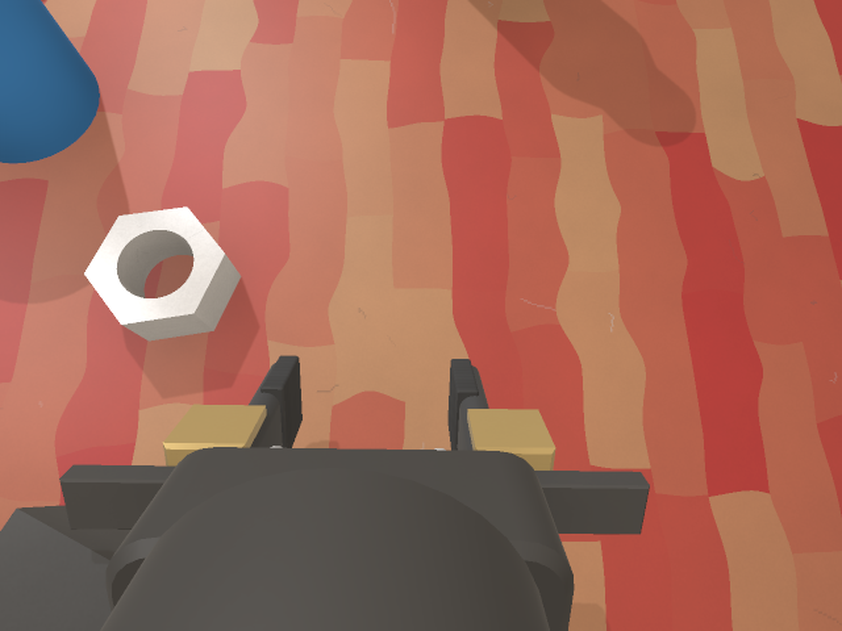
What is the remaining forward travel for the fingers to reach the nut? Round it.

3cm.

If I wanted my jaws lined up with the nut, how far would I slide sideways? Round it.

Left 8cm.

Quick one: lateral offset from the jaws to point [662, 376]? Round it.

Right 10cm.

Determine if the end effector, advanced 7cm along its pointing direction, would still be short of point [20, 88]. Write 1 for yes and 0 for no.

0

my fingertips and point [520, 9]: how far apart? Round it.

19cm.

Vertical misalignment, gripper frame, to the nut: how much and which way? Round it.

Up 4cm.

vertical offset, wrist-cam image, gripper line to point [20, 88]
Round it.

Up 9cm.

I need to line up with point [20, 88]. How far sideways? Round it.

Left 12cm.

